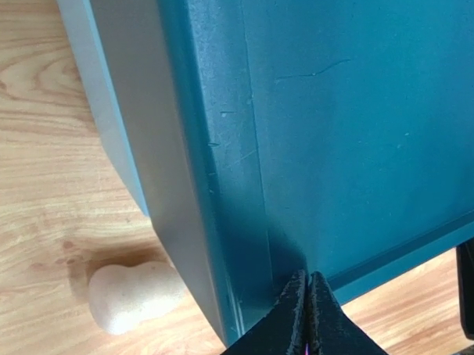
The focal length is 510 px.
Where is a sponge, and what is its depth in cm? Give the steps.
Position in the image: (134, 295)
Endpoints: (122, 265), (147, 320)
Apparent span = √((147 - 122)² + (320 - 265)²) = 60 px
Physical span ≈ 3.4 cm
Distance = focal length · physical span / apparent span = 510 · 3.4 / 60 = 28.9 cm
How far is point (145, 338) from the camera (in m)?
0.343
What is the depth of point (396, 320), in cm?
50.9
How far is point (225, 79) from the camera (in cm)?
10.3
